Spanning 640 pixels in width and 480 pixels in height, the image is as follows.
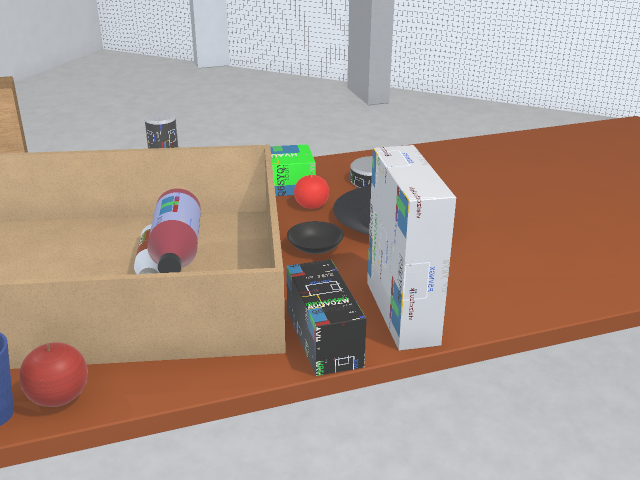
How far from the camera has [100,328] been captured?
0.896 metres

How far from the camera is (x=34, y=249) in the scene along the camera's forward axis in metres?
1.161

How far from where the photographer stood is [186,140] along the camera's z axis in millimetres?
3316

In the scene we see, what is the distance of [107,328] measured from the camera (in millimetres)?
897

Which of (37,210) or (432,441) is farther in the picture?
(432,441)

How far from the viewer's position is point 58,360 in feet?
2.705

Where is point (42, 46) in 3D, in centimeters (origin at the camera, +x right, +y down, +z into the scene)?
(-154.4, -107.7, 417.8)

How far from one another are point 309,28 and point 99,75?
119.4 cm

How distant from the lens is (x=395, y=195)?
89.7 cm

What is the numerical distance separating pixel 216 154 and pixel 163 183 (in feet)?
0.334

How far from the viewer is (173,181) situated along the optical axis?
1.236 metres

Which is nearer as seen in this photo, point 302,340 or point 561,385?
point 302,340

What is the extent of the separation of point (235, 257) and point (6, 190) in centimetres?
40.0

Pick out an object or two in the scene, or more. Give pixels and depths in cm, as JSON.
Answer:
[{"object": "box", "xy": [326, 317], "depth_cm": 88.1}, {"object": "bowl", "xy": [315, 236], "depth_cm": 119.6}]

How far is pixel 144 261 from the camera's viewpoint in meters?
1.049

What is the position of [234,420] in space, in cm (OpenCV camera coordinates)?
(-20.1, 42.4, 176.3)

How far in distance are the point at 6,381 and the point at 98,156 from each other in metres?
0.485
